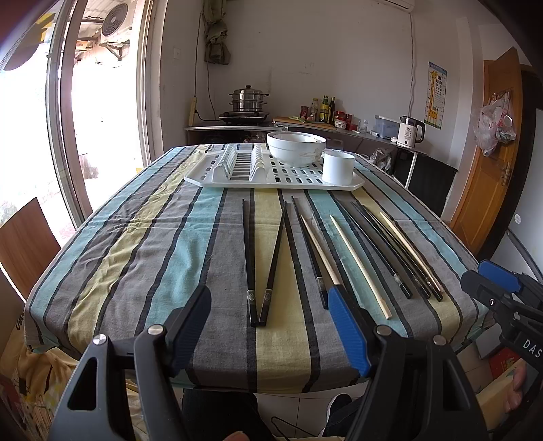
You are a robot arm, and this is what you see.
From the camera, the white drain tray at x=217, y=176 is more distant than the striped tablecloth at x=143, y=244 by 14.5 cm.
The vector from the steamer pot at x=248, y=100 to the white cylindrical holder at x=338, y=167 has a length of 127.5 cm.
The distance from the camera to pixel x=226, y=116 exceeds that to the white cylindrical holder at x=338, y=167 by 88.7 cm.
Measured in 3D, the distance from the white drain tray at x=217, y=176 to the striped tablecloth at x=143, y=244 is 20.4 cm.
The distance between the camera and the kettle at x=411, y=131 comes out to 110.1 cm.
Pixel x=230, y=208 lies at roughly 33.2 cm from the camera.
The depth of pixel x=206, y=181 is 39.4 cm.
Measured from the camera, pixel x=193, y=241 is 25.8 cm away.
